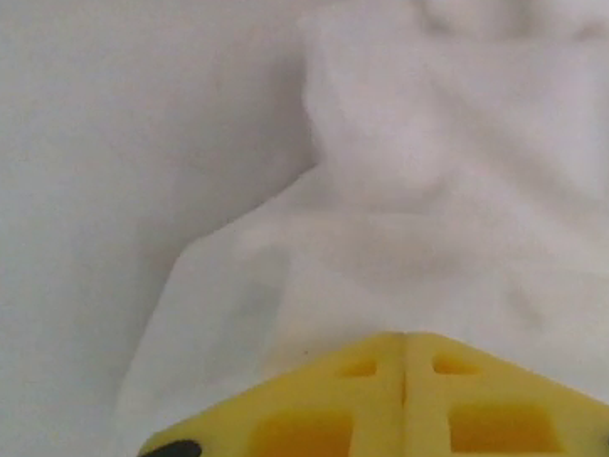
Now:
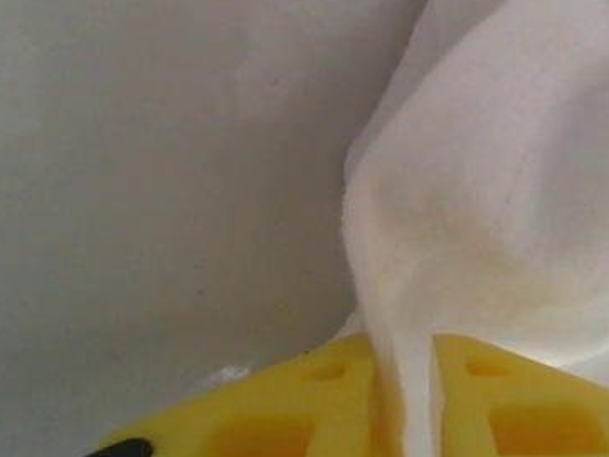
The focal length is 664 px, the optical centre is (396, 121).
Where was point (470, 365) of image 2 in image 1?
on the gripper
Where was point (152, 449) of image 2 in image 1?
on the gripper
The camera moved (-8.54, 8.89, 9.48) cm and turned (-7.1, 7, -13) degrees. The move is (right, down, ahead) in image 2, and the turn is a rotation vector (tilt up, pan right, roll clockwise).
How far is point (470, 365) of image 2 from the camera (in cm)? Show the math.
In image 1: it moves with the camera, so can't triangulate
Estimated depth ≈ 8.1 cm
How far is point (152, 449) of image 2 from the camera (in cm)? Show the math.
In image 1: it moves with the camera, so can't triangulate
Estimated depth ≈ 6.3 cm
